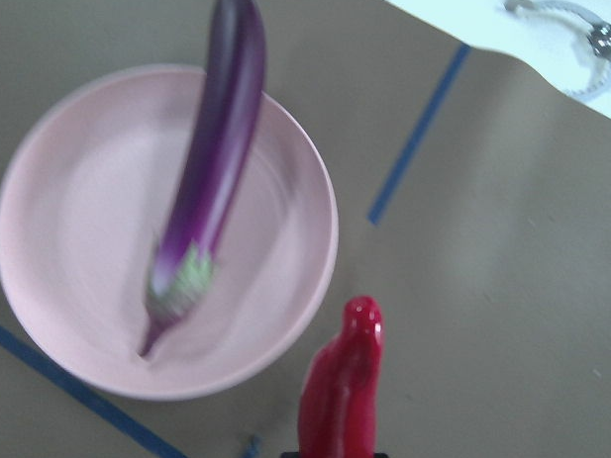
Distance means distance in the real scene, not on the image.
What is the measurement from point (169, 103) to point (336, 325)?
202mm

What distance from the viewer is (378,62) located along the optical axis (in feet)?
1.310

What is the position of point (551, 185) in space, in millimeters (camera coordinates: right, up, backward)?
(188, 33, -355)

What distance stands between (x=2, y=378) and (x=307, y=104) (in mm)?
299

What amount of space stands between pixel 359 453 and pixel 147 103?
0.288 m

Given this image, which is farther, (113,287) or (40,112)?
(40,112)

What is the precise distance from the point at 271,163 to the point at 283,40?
0.451 feet

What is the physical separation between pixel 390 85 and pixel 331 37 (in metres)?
0.071

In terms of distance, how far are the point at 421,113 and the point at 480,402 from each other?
22.5 centimetres

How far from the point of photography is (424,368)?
31.0cm

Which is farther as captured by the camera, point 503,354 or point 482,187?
point 482,187

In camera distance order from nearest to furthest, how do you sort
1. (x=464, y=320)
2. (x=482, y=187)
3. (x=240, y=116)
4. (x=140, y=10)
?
(x=240, y=116) → (x=464, y=320) → (x=482, y=187) → (x=140, y=10)

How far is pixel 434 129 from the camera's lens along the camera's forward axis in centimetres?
37.5

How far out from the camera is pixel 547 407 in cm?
30.4

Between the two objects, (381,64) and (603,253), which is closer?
(603,253)

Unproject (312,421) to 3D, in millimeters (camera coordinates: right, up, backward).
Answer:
(2, -58, -138)

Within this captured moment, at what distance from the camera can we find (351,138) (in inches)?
14.58

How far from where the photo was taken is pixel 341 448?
132mm

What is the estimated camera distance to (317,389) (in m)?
0.140

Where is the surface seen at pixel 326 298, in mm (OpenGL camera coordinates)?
(15, -49, -322)

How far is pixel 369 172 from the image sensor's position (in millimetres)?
360

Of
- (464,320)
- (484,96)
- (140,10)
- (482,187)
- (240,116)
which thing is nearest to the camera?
(240,116)

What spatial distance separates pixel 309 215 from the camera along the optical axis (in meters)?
0.323
